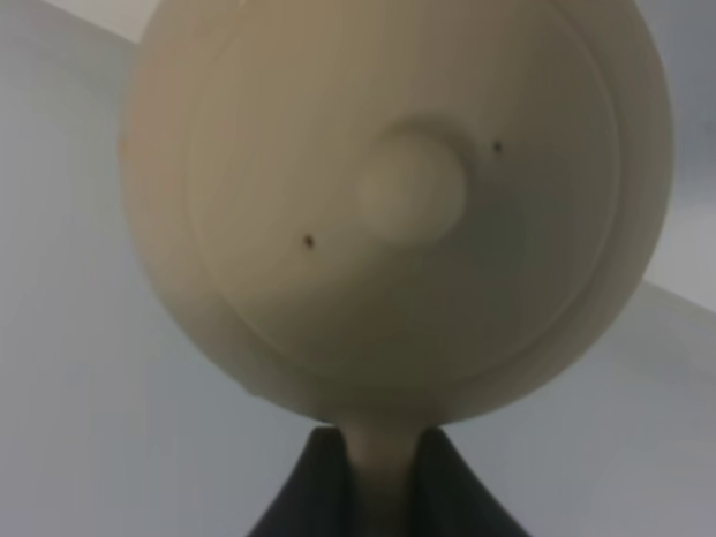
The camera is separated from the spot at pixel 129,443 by 307 mm.
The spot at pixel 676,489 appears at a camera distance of 279 mm.
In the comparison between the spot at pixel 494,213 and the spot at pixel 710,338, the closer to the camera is the spot at pixel 494,213.
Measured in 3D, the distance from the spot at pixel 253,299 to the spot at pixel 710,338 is 218 mm.
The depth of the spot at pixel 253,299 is 107 mm.
